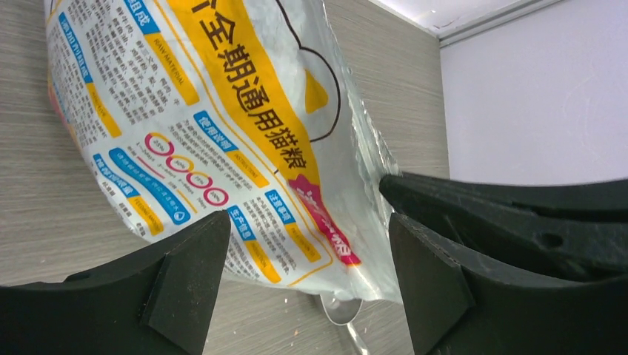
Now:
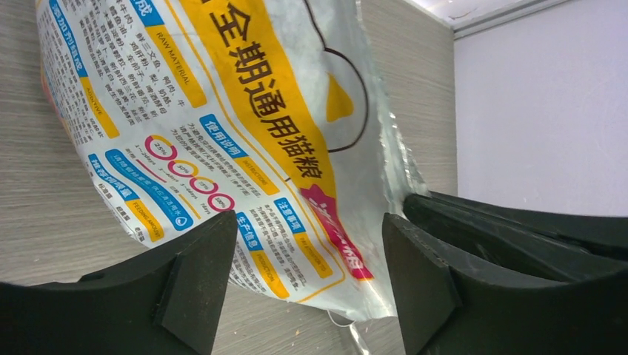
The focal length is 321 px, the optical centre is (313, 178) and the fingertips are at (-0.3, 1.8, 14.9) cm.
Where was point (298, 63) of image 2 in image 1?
[278, 61]
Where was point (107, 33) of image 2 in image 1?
[111, 42]
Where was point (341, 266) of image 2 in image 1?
[329, 252]
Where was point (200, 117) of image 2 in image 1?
[194, 113]
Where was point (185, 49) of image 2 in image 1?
[179, 53]
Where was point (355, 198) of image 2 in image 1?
[336, 182]
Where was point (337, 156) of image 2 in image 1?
[318, 144]
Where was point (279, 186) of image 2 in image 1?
[268, 178]
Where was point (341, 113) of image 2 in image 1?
[318, 104]
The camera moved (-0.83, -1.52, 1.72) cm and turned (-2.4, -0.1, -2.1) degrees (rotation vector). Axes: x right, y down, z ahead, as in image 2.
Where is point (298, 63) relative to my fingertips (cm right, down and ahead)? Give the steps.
Match in image 1: (278, 61)
Lens distortion: small
Without the rotation = (278, 61) rotated by (2.4, 0.1, 2.1) degrees = (283, 44)
Shift in y = 44 - 63 = -19 px
Pixels from centre = 44 - 178 = -134 px
Depth = (focal length × move down - pixels from centre × move ahead) / shift = (321 × (-1.52) - (-134) × 1.72) / (-19) = (-487.92 - (-230.48)) / (-19) = -257.44 / (-19) = 13.5 cm
Right of the camera = (x - centre x) × depth / focal length = (298 - 313) × 13.5 / 321 = -0.6 cm
Down from the camera = (y - centre y) × depth / focal length = (63 - 178) × 13.5 / 321 = -4.8 cm
From the fingertips = (right, down, depth) - fingertips = (-0.6, -4.8, 13.5) - (-0.3, 1.8, 14.9) = (-0.3, -6.6, -1.4) cm
Would closing now pinch that exact spot? no
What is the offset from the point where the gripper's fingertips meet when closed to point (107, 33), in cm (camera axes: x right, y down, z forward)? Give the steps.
Match in image 1: (111, 42)
Lens distortion: small
Without the rotation = (111, 42) rotated by (2.4, 0.1, 2.1) degrees = (113, 19)
Shift in y = 19 - 33 = -14 px
Pixels from centre = 19 - 178 = -159 px
Depth = (focal length × move down - pixels from centre × move ahead) / shift = (321 × (-1.52) - (-159) × 1.72) / (-14) = (-487.92 - (-273.48)) / (-14) = -214.44 / (-14) = 15.3 cm
Right of the camera ≈ -9.9 cm
Down from the camera ≈ -7.1 cm
From the fingertips = (right, down, depth) - fingertips = (-9.9, -7.1, 15.3) - (-0.3, 1.8, 14.9) = (-9.6, -8.9, 0.4) cm
Would closing now pinch that exact spot? no
